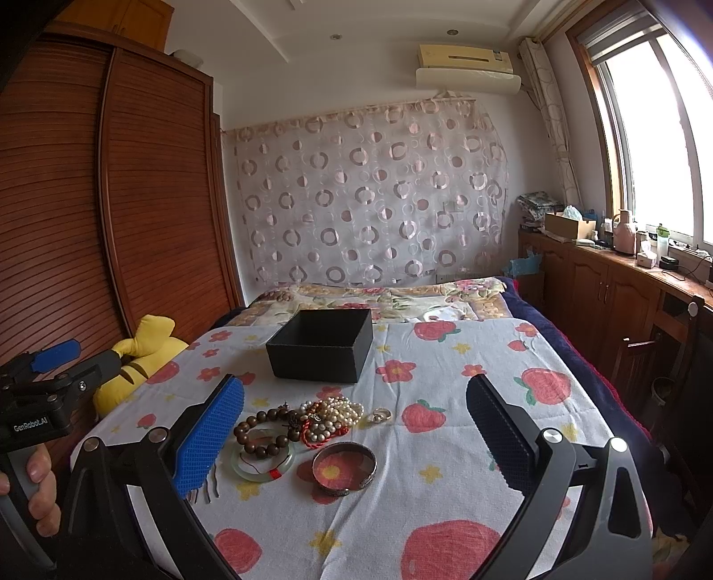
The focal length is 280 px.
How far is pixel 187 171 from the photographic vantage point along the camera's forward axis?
102.9 cm

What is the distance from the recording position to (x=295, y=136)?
195.0cm

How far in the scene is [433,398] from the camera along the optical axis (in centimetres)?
30.7

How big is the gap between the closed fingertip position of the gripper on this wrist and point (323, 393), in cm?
23.3

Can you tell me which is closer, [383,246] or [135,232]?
[135,232]

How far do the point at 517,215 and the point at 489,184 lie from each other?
36.1 centimetres

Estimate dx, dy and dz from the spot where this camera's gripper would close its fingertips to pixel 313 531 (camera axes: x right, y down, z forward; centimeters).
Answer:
(-3.4, 14.9, 3.2)

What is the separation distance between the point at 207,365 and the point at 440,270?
2.037 m

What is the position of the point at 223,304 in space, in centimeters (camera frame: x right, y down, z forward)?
(-71.1, 2.3, 136.3)

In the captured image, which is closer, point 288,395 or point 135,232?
point 288,395

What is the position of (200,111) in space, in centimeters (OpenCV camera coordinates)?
(-81.8, -100.3, 102.6)

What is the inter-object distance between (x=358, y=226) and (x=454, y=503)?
2.123 metres

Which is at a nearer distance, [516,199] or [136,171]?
[136,171]

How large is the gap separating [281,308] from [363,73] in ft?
6.578

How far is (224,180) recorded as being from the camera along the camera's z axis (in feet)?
6.953

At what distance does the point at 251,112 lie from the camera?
6.287 ft

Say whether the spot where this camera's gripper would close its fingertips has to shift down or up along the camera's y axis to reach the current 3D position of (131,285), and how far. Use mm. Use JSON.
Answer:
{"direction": "up", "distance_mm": 90}

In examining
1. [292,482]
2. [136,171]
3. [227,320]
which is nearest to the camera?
[292,482]

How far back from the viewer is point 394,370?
0.373 meters

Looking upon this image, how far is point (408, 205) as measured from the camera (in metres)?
2.044

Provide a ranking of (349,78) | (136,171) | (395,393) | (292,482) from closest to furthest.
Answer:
(292,482), (395,393), (136,171), (349,78)

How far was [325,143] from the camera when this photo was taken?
1951mm

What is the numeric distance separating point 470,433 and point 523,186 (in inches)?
91.30

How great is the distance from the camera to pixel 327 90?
1797 mm

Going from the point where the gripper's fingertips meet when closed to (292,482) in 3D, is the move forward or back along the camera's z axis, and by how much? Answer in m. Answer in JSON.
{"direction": "forward", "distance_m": 0.083}

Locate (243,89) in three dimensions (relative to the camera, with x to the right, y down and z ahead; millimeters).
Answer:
(-1041, -1956, 1836)

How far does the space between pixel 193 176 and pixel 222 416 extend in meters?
1.398
